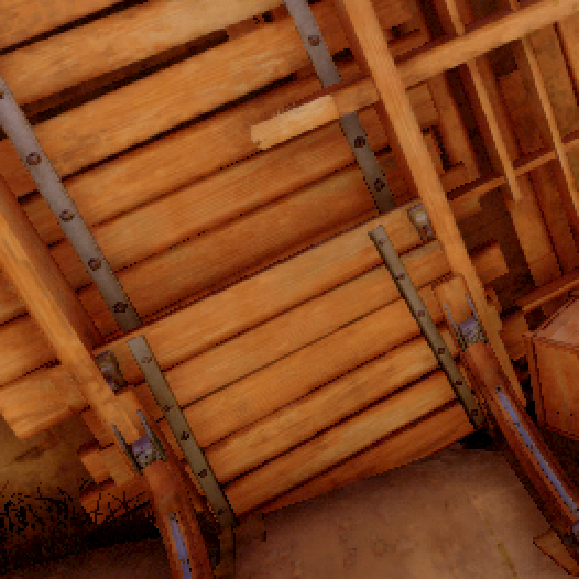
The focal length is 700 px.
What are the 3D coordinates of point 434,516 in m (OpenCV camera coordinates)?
(0.83, 1.22, 4.02)

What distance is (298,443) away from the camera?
437cm

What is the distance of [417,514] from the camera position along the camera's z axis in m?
4.06

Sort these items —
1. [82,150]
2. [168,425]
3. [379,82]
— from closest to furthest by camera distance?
[379,82] < [82,150] < [168,425]

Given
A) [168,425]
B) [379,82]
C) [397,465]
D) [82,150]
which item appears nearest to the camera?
[379,82]

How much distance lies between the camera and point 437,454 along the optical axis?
4480mm

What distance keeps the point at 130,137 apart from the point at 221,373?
1354 millimetres

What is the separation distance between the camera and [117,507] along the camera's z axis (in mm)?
4633

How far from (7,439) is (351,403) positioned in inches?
76.8

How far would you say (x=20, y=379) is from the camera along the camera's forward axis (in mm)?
4248

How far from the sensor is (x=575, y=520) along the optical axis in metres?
3.51

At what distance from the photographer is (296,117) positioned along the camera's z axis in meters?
3.65

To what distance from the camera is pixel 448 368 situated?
4.26 m

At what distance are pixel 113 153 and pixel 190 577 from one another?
2171mm

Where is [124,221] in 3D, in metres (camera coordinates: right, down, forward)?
(-0.85, -0.39, 3.98)

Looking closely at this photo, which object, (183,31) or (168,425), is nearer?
(183,31)

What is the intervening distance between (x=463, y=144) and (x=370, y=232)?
84cm

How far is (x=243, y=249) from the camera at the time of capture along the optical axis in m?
4.12

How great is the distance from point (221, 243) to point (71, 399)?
3.56ft

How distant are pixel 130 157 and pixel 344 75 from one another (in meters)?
1.21

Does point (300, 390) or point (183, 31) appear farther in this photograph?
point (300, 390)

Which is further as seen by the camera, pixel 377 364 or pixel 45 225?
pixel 377 364

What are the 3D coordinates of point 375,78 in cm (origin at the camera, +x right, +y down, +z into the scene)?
(45, -110, 353)
